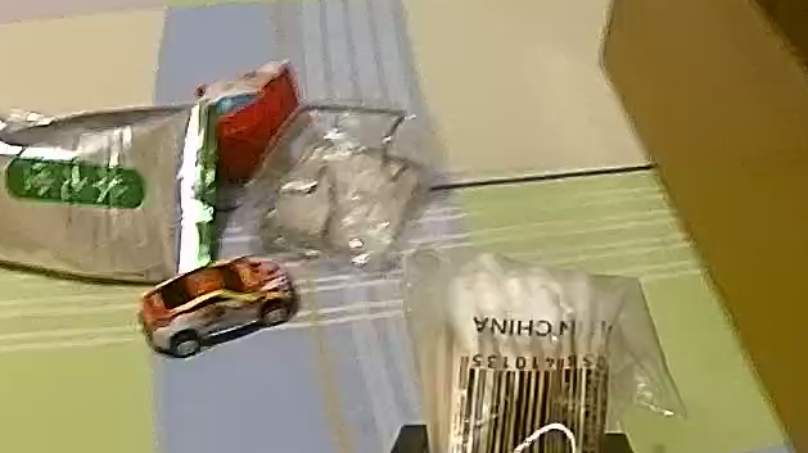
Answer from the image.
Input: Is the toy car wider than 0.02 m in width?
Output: yes
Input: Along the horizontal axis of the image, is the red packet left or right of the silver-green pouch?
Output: right
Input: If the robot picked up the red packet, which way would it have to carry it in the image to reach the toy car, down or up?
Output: down
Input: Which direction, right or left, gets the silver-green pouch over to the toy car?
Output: right
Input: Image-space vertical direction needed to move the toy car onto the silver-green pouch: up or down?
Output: up
